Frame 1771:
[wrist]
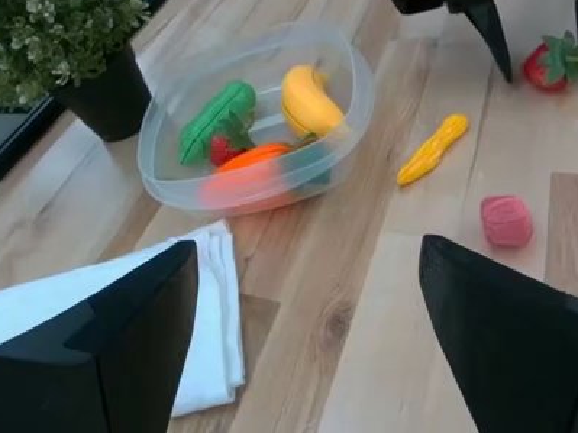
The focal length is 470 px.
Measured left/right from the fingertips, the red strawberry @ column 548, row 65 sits 180 mm to the right.
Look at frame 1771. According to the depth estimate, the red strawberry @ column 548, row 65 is 312 mm from the camera.
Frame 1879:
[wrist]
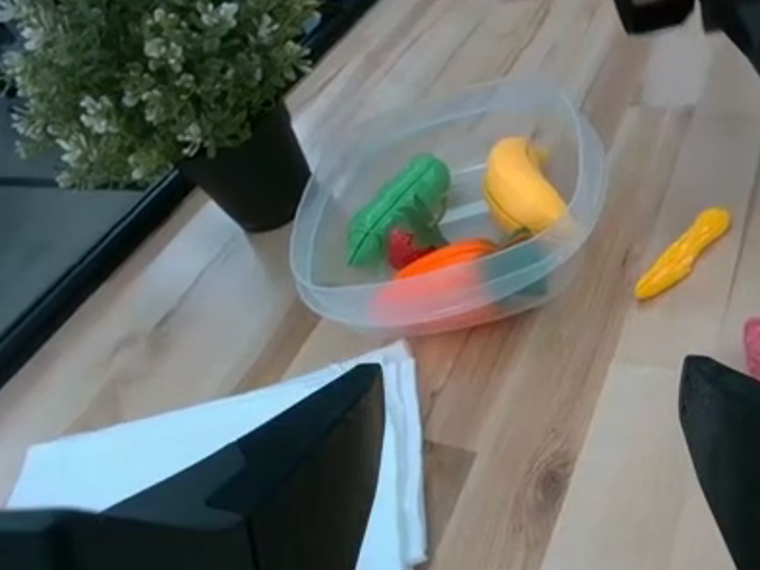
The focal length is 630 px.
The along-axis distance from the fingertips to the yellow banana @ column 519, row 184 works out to 245 mm.
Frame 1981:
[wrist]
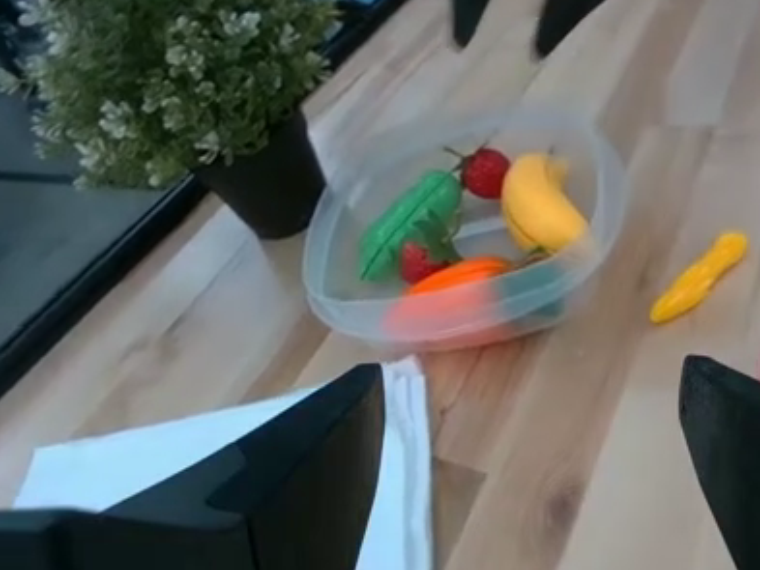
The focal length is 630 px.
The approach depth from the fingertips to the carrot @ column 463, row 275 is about 194 mm.
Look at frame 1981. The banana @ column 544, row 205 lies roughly 237 mm from the fingertips.
